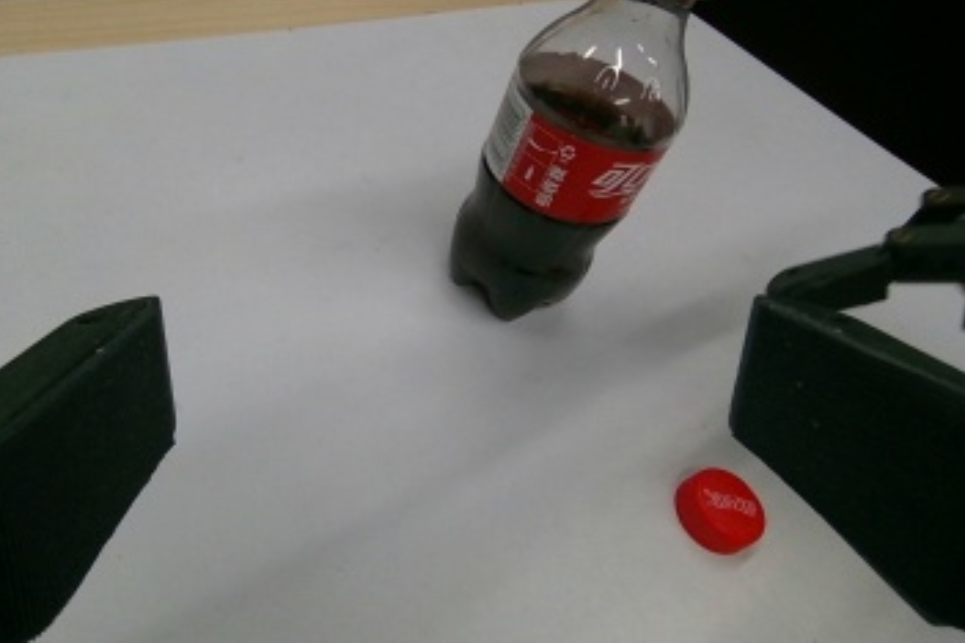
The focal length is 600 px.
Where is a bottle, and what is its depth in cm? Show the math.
Position in the image: (589, 122)
Edges: (501, 109), (652, 169)
Span in pixels = √((652 − 501)² + (169 − 109)²) = 162 px
Physical span ≈ 5.6 cm
Depth = focal length × physical span / span in pixels = 600 × 5.6 / 162 = 20.7 cm
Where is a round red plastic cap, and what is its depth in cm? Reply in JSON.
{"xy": [718, 504], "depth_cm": 22.2}
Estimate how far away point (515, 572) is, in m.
0.202
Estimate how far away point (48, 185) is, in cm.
26.0
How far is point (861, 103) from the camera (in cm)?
60.1
